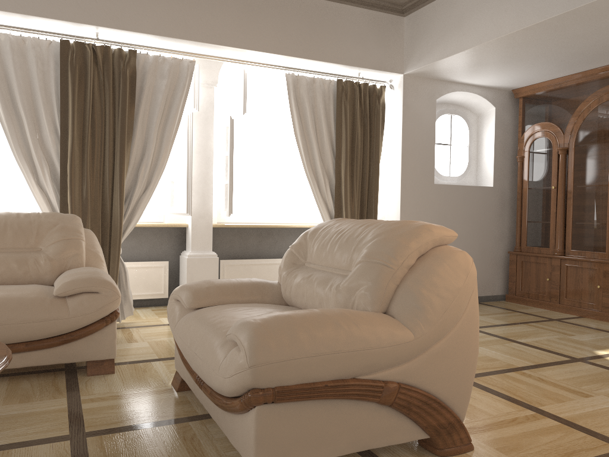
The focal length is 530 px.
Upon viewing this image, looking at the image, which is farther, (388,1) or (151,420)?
(388,1)

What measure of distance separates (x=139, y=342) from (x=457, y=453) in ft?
7.88

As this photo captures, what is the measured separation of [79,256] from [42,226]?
1.00 ft

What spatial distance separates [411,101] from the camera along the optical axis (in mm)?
5226

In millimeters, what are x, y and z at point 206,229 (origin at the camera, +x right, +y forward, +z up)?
(-914, 4928, -14)

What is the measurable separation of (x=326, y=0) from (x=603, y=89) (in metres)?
2.65

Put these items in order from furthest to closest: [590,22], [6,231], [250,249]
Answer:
[250,249] → [590,22] → [6,231]

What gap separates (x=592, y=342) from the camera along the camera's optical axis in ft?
12.9

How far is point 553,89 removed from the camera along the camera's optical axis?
208 inches

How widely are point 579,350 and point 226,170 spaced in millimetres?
3350

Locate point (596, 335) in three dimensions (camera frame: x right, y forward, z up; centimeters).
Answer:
(230, 417, -84)

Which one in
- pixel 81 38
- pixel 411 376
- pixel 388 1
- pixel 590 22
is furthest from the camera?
pixel 388 1

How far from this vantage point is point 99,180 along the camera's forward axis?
4.14 meters

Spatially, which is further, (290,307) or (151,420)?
(290,307)

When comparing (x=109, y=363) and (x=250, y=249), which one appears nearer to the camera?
(x=109, y=363)

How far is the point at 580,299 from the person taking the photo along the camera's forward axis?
498cm

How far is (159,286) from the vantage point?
5.01 metres

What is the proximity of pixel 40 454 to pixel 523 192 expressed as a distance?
16.7 feet

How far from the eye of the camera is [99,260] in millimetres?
3532

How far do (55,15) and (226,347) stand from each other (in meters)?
3.14

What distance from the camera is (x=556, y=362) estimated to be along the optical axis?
3.37 m

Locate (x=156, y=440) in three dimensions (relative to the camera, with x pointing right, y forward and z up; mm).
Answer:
(-595, 2116, -851)

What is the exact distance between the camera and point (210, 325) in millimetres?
2202
